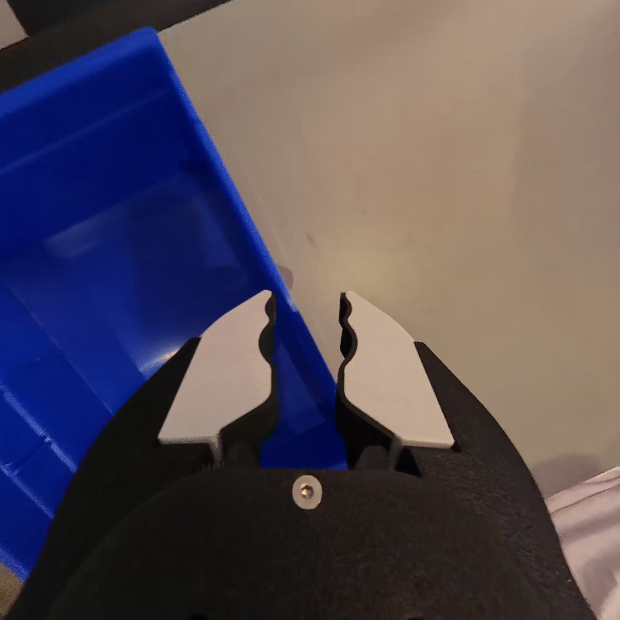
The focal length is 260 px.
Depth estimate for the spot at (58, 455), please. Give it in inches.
It's roughly 7.4 in from the lens.
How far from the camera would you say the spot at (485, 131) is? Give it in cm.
The camera is 22.1 cm from the spot at (485, 131).
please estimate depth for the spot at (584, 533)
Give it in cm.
The depth is 31.2 cm.
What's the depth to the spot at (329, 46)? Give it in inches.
7.7 in.
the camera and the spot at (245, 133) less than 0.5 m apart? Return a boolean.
true
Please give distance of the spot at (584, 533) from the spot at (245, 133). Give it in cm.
About 56.5 cm, straight-line.
